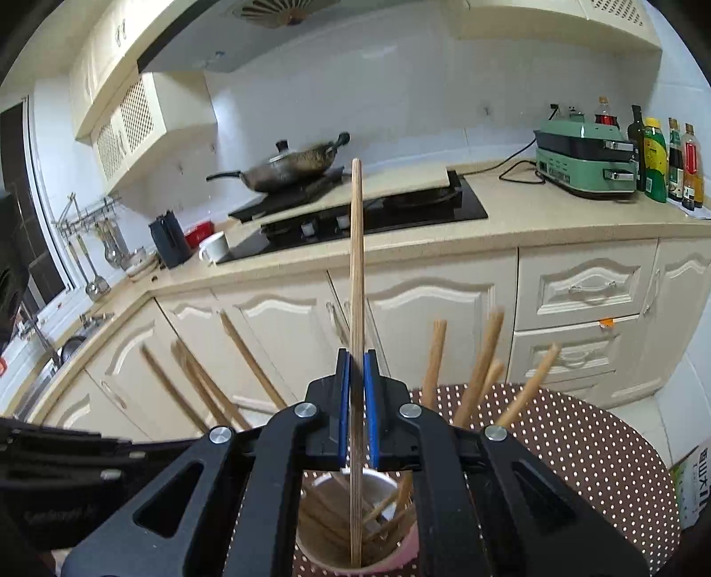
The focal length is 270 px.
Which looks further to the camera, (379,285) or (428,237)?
(379,285)

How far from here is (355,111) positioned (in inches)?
34.26

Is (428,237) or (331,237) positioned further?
(331,237)

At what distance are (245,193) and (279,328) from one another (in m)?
0.784

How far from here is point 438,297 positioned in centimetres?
56.0

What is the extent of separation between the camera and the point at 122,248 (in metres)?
1.174

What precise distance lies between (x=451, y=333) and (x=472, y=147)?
2.257 ft

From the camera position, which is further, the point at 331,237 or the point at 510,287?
the point at 331,237

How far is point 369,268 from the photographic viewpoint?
1.858ft

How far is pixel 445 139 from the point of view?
0.846 metres

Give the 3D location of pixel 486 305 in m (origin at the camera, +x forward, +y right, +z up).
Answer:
(0.536, 0.280, -0.033)

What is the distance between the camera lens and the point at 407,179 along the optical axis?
0.642 m

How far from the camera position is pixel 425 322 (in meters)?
0.607

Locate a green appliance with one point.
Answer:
(587, 160)

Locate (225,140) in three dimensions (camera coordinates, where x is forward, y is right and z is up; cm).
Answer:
(105.5, -61.5, 70.6)

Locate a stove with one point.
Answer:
[378, 204]

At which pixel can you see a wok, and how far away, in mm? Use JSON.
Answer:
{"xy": [289, 167], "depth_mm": 719}

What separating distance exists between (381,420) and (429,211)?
2.025 feet

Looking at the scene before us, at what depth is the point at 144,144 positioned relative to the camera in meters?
0.809

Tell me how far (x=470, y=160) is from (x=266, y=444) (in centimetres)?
105.0

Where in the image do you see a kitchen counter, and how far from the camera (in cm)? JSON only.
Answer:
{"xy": [556, 218], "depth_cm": 43.6}
